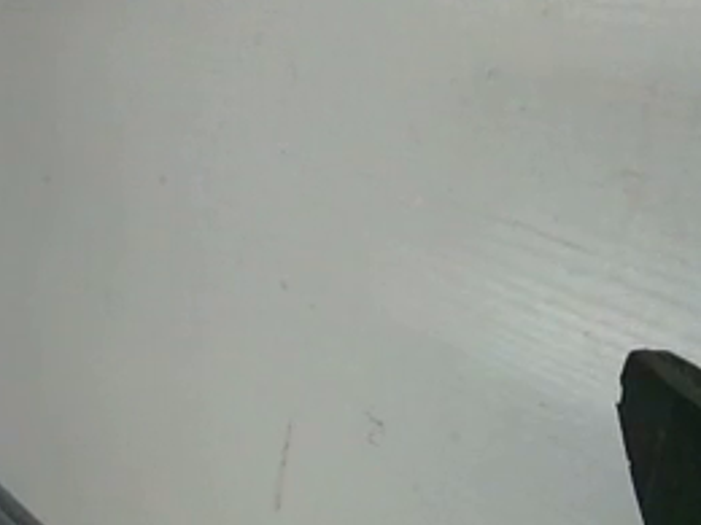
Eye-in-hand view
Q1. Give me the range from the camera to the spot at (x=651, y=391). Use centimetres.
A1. 13.9 centimetres

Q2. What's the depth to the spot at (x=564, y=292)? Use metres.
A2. 0.257 metres

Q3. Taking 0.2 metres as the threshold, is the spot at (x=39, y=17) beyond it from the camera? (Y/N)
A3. Y

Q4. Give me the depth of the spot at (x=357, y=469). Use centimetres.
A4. 30.9 centimetres

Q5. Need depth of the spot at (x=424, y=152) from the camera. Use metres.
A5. 0.287 metres

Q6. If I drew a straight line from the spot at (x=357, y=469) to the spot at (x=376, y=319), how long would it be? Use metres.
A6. 0.045 metres

